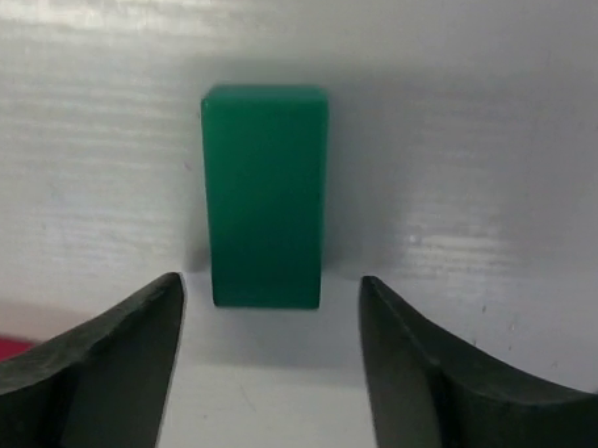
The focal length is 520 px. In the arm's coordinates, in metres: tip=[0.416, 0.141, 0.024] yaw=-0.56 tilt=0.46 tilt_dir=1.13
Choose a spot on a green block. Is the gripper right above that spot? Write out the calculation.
Green block: pixel (264, 133)
Spot straight below the gripper: (268, 286)
Gap right in the picture ≈ 0.000 m
Gap up in the picture ≈ 0.047 m
Picture right, in the arm's axes = (cos(yaw), sin(yaw)) = (cos(-0.56), sin(-0.56)) = (0.847, -0.531)
Picture up, in the arm's axes = (-sin(yaw), cos(yaw)) = (0.531, 0.847)
Move = gap right × picture right + gap up × picture up = 0.000 × (0.847, -0.531) + 0.047 × (0.531, 0.847) = (0.025, 0.040) m
New position = tip + move = (0.416, 0.141) + (0.025, 0.040) = (0.441, 0.181) m
Length of the move = √(0.025² + 0.040²) = 0.047 m
Lined up (within 0.02 m)? 0.047 ≥ 0.02, so no
